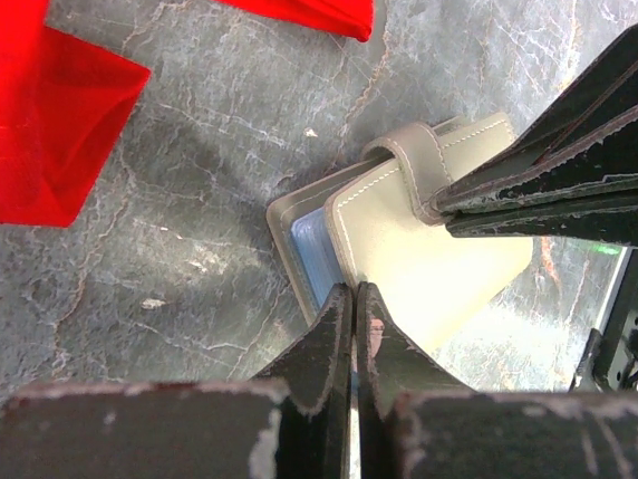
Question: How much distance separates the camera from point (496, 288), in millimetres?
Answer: about 184 millimetres

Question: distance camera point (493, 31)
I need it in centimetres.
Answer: about 21.6 centimetres

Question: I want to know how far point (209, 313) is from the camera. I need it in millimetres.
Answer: about 144 millimetres

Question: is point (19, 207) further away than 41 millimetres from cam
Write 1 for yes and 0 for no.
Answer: 1

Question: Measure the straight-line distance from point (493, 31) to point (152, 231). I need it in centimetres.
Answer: about 17.7 centimetres

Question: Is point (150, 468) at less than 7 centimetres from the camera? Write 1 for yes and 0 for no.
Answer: 1

